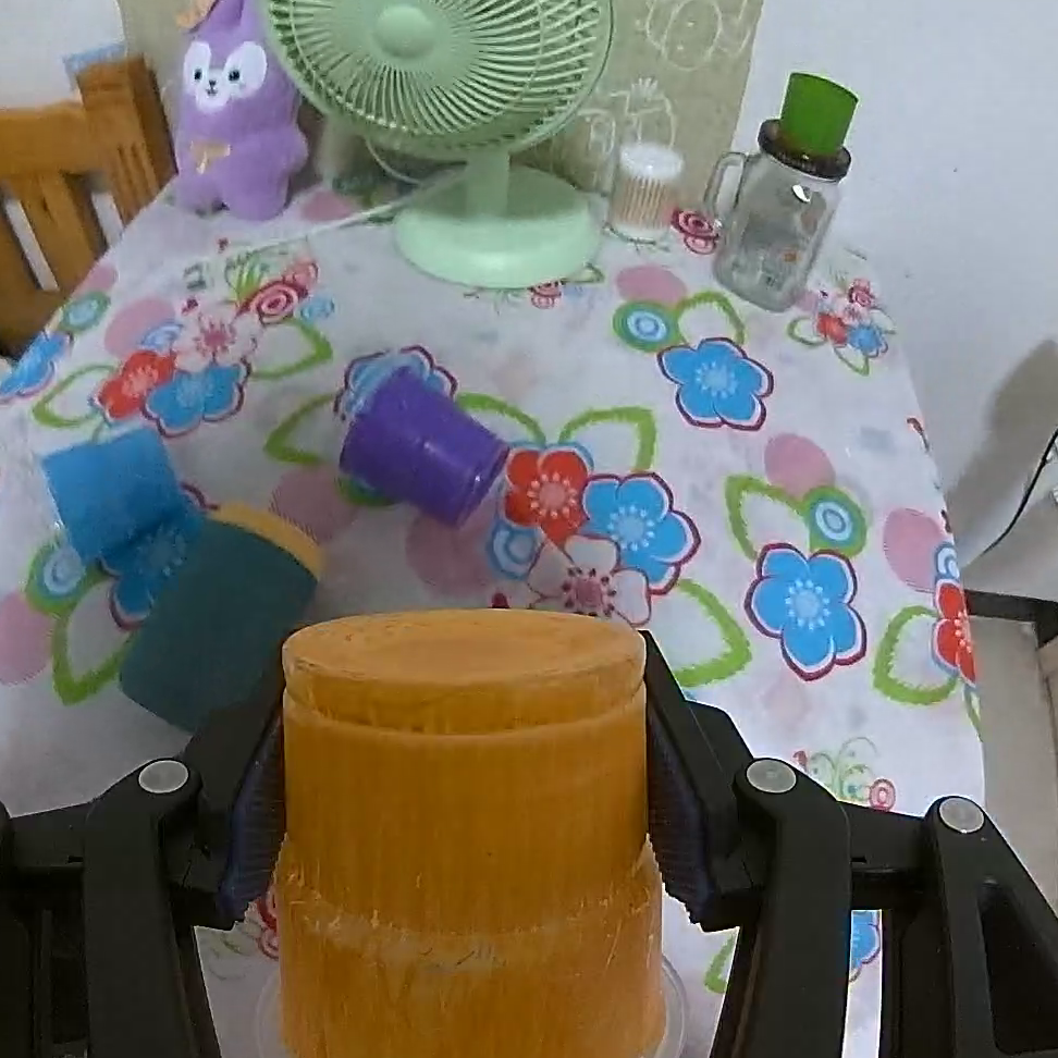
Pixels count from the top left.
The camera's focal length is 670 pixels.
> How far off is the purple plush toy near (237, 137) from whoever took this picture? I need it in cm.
50 centimetres
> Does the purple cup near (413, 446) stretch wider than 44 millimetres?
yes
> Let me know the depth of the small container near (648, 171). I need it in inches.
19 inches
